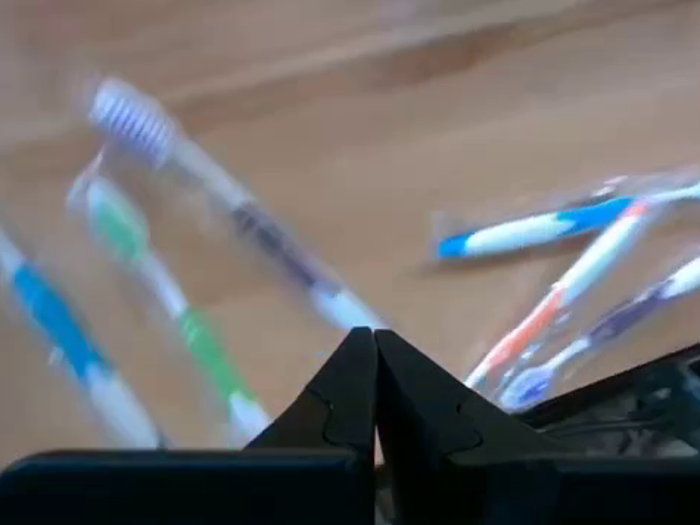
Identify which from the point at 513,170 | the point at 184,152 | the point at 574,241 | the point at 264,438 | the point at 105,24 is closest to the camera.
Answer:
the point at 264,438

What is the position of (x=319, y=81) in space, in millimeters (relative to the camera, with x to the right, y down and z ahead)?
(-13, -74, 197)

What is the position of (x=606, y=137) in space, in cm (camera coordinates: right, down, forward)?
(13.6, -6.6, 26.0)

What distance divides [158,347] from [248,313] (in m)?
0.04

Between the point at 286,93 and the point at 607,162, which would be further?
the point at 607,162

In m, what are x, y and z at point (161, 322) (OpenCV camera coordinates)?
(-0.088, 0.028, 0.216)

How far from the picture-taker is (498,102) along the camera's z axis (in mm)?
230

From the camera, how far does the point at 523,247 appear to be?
0.27m

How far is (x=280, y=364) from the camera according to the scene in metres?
0.25

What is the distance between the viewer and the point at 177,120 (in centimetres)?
18.3

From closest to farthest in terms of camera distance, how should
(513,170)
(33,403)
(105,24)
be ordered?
(105,24) → (33,403) → (513,170)

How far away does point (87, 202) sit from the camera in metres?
0.18

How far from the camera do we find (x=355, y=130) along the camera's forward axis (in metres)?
0.21

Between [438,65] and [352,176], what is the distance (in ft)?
0.20

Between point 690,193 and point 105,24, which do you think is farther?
point 690,193

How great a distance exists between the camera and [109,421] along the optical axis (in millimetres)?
229

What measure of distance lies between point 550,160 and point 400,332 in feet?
0.40

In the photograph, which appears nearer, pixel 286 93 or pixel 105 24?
pixel 105 24

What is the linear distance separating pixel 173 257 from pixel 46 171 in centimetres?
5.8

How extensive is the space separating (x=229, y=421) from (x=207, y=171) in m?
0.14

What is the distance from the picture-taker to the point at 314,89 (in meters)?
0.20

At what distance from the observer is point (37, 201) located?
0.18 meters

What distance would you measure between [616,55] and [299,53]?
0.525 ft
